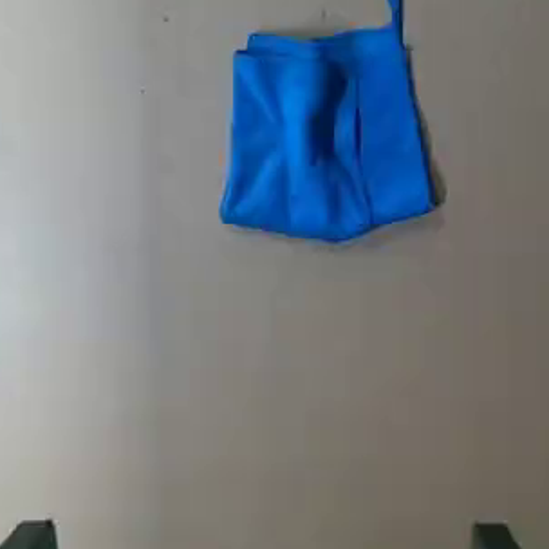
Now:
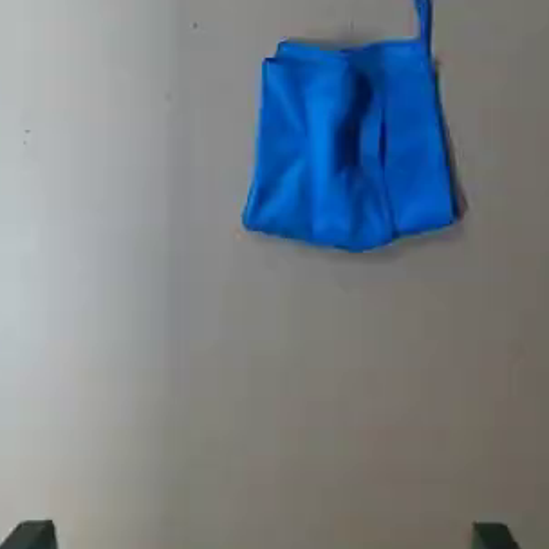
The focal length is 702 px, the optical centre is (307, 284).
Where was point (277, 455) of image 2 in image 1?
[263, 449]
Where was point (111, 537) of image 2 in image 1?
[101, 535]
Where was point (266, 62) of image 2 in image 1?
[237, 54]
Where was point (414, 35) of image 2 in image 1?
[386, 22]
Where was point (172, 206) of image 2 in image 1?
[149, 203]
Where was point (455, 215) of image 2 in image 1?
[434, 203]
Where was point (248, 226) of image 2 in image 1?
[225, 219]
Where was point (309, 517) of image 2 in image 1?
[298, 510]
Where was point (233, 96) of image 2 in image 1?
[206, 90]
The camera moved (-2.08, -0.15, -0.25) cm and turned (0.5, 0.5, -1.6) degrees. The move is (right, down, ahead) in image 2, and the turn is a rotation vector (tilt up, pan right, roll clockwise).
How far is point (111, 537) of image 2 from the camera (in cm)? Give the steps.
Same point in image 1: (101, 535)
Lens distortion: small
Without the rotation = (101, 535) rotated by (-0.5, -0.5, 1.6) degrees = (87, 537)
Disparity in x = 87 - 111 = -24 px
Pixels from centre = 87 - 307 = -220 px
Depth = (focal length × move right - pixels from centre × move ahead) / disparity = (702 × (-2.08) - (-220) × (-0.25)) / (-24) = (-1460.16 - 55) / (-24) = -1515.16 / (-24) = 63.1 cm
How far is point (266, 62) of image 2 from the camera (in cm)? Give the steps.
Same point in image 1: (237, 54)
Lens distortion: small
Without the rotation = (237, 54) rotated by (-0.5, -0.5, 1.6) degrees = (237, 59)
Disparity in x = 237 - 266 = -29 px
Pixels from centre = 237 - 307 = -70 px
Depth = (focal length × move right - pixels from centre × move ahead) / disparity = (702 × (-2.08) - (-70) × (-0.25)) / (-29) = (-1460.16 - 17.5) / (-29) = -1477.66 / (-29) = 51.0 cm
